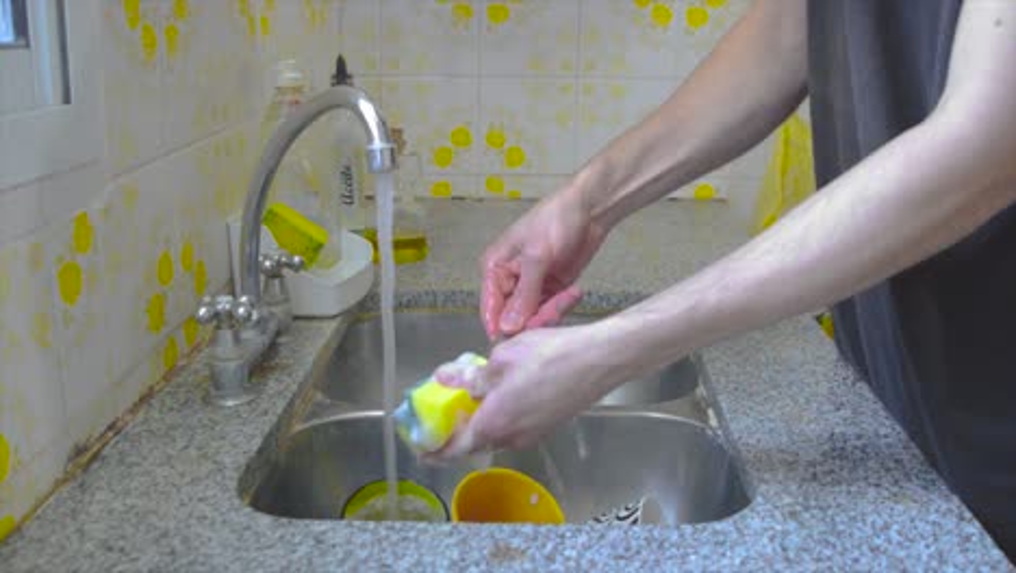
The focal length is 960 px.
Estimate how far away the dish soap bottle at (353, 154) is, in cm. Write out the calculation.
Endpoints: (343, 56), (359, 232)
Actual span ≈ 24.2 cm
Apparent span = √((359 − 343)² + (232 − 56)²) = 177 px
Distance from the camera = focal length × actual span ÷ apparent span = 960 × 24.2 ÷ 177 = 131.3 cm
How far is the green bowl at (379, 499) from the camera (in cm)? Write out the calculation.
Endpoints: (342, 507), (446, 509)
Actual span ≈ 10.5 cm
Apparent span = √((446 − 342)² + (509 − 507)²) = 104 px
Distance from the camera = focal length × actual span ÷ apparent span = 960 × 10.5 ÷ 104 = 96.9 cm
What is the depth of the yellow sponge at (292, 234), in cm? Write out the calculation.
Endpoints: (265, 209), (320, 252)
Actual span ≈ 8.1 cm
Apparent span = √((320 − 265)² + (252 − 209)²) = 70 px
Distance from the camera = focal length × actual span ÷ apparent span = 960 × 8.1 ÷ 70 = 111.1 cm
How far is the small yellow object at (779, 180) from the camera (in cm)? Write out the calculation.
Endpoints: (796, 112), (760, 232)
Actual span ≈ 20.4 cm
Apparent span = √((796 − 760)² + (232 − 112)²) = 125 px
Distance from the camera = focal length × actual span ÷ apparent span = 960 × 20.4 ÷ 125 = 156.7 cm
